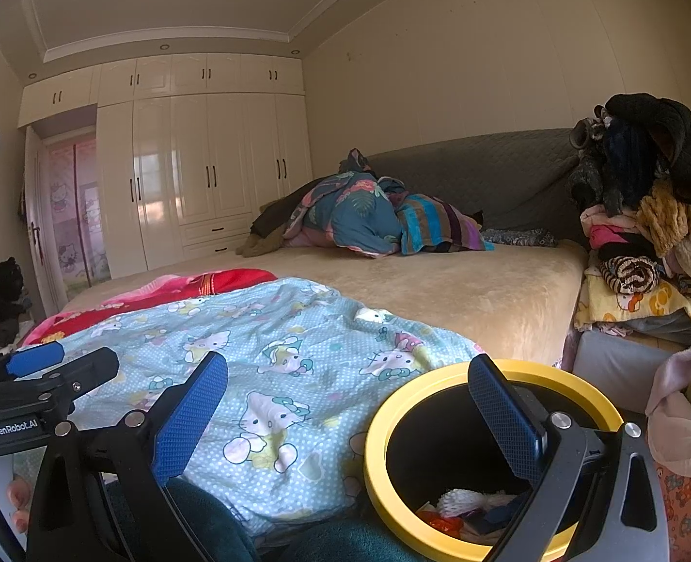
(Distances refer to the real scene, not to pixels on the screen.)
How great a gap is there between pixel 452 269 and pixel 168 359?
2.786 ft

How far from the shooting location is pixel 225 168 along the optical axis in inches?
108.66

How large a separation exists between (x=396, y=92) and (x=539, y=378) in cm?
249.8

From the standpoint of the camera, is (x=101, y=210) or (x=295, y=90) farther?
(x=295, y=90)

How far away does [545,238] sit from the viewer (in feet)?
3.839

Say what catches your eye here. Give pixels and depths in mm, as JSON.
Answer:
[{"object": "yellow-rimmed bin", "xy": [374, 445], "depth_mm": 243}]

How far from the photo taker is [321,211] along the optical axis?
1.516 meters

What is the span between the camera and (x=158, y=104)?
2149 millimetres

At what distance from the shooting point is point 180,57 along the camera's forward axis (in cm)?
212.2

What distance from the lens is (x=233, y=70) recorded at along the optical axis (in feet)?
8.264

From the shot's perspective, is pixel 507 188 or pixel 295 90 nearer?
pixel 507 188

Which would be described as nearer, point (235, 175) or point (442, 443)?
point (442, 443)

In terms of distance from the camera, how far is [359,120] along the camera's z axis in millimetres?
2553

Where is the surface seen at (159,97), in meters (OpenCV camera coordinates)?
(-1.889, -1.833, 2.129)

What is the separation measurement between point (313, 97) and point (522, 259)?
121.25 inches

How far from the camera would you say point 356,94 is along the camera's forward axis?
248.0 cm

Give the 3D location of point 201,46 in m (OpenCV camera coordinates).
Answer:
(-1.533, -2.454, 2.117)

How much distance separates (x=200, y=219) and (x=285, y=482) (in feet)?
9.689
